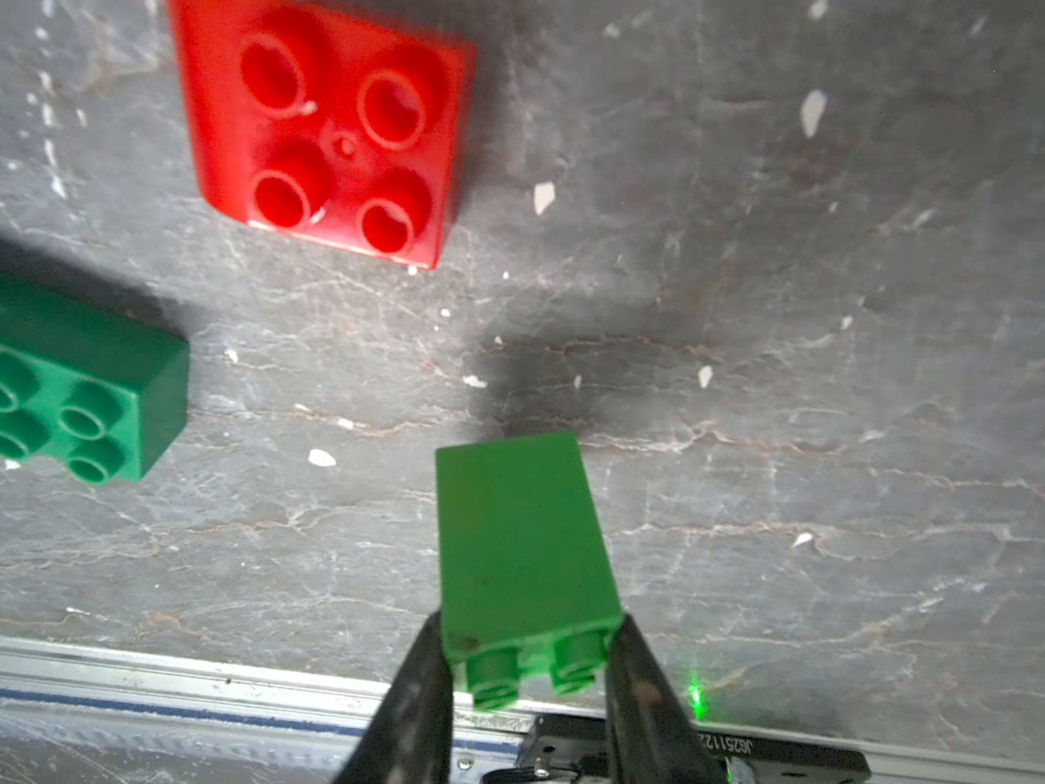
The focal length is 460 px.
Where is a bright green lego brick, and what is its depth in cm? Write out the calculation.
Location: (27, 369)
Edge pixels: (8, 459), (57, 294)
Size in pixels = √((57 − 8)² + (459 − 294)²) = 172 px
True size ≈ 3.7 cm
Depth = focal length × true size ÷ size in pixels = 460 × 3.7 ÷ 172 = 9.9 cm
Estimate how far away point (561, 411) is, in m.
0.13
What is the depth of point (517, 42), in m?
0.08
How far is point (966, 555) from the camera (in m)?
0.16
